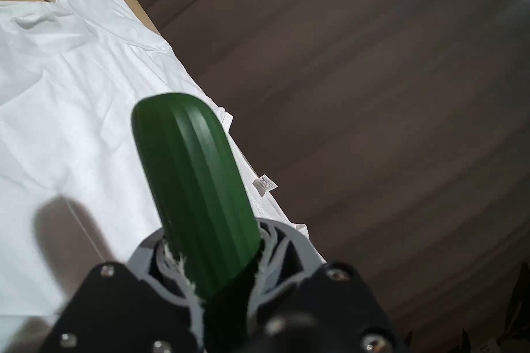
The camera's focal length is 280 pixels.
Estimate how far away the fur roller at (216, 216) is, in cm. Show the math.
Real span: about 3.0 cm
Edges: (164, 234), (249, 205)
Span in the image = sqrt((249 - 164)^2 + (234 - 205)^2) = 90 px
Distance = focal length * real span / span in the image = 280 * 3.0 / 90 = 9.3 cm
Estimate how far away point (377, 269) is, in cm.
102.2
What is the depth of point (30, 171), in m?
0.109
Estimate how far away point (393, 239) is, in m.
0.992
